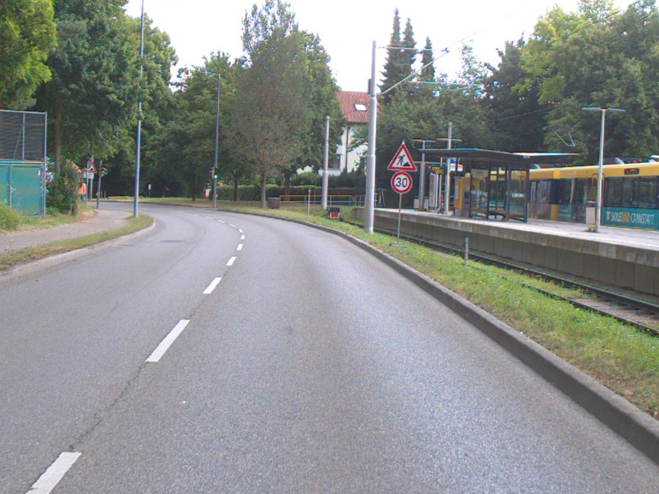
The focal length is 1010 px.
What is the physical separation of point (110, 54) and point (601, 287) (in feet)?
83.8

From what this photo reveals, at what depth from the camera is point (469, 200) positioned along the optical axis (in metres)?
51.2

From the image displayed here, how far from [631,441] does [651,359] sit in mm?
1922

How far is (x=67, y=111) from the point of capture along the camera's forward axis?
41920mm

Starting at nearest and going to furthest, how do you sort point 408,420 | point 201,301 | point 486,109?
point 408,420 → point 201,301 → point 486,109

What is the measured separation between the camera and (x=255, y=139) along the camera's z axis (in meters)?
69.4

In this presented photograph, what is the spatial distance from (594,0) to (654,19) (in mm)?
10874

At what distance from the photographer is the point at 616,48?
6622 cm

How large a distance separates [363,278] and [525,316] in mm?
7045

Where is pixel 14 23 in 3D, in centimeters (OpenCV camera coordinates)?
(-699, -472, 2212)

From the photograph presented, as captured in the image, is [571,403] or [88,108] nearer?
[571,403]

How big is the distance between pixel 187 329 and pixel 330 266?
9879mm

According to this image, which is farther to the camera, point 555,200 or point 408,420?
point 555,200

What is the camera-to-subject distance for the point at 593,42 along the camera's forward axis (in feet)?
216

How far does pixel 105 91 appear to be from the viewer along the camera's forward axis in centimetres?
4229

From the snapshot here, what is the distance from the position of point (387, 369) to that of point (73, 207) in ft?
117

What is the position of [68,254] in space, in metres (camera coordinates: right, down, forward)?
(-5.54, 0.15, 21.47)

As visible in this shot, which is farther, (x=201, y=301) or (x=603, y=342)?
(x=201, y=301)

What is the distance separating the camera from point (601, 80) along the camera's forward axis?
65.4m

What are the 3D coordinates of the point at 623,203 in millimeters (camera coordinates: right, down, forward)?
(11835, -1666, 40401)

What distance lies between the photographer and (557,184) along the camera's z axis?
49267 mm

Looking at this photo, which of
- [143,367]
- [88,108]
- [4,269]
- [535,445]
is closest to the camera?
[535,445]

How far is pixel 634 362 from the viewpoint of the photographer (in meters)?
8.22
